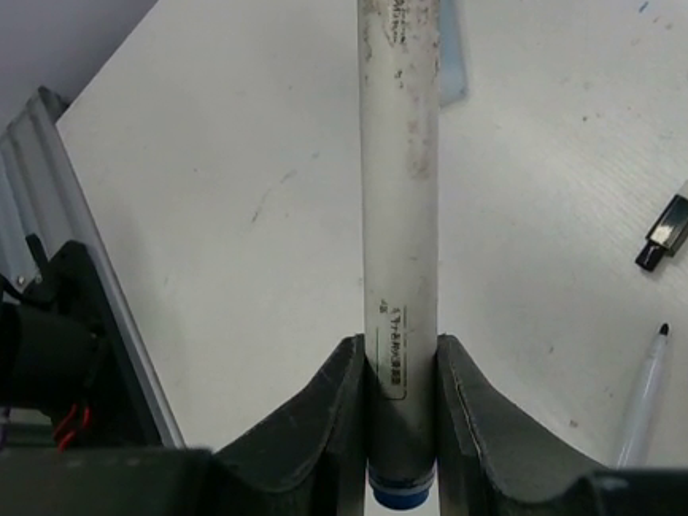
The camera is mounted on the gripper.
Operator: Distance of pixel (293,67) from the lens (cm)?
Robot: About 42.3 cm
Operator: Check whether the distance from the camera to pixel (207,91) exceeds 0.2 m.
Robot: Yes
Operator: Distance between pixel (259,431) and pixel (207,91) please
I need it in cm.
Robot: About 41.5 cm
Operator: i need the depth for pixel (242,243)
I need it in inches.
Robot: About 15.9 in
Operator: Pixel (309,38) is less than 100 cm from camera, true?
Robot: Yes
